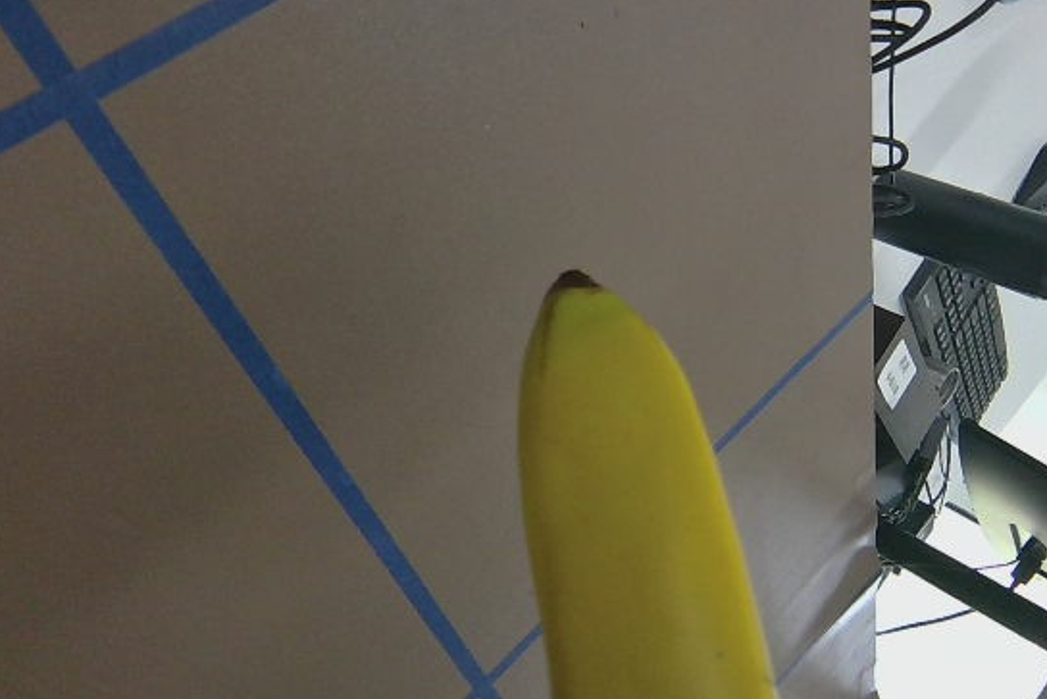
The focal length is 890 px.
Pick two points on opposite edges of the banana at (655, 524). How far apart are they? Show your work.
Physical span ≈ 3.5 cm
Edges: (527, 541), (729, 515)
Apparent span = √((729 - 527)² + (541 - 515)²) = 204 px
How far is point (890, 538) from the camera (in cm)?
108.6
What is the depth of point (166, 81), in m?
0.272
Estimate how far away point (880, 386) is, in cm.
86.4
